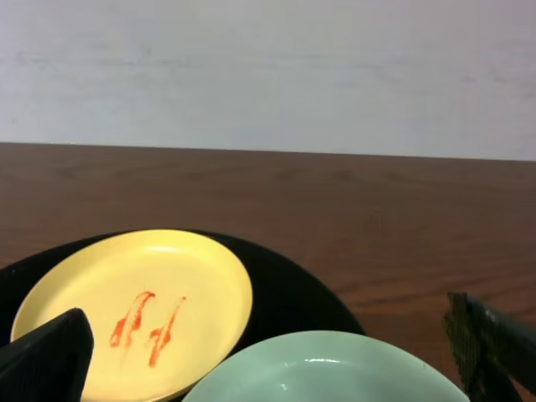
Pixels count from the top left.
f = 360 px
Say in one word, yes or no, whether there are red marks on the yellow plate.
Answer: Yes
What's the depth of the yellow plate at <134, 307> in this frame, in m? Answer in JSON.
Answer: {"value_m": 0.307}
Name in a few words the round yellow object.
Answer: A yellow plate
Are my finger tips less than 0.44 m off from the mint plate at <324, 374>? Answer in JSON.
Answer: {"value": true}
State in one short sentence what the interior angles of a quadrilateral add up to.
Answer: The interior angles of a quadrilateral add up to 360 degrees.
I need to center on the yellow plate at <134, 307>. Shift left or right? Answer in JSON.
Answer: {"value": "left"}
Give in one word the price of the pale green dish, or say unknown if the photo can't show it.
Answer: Unknown
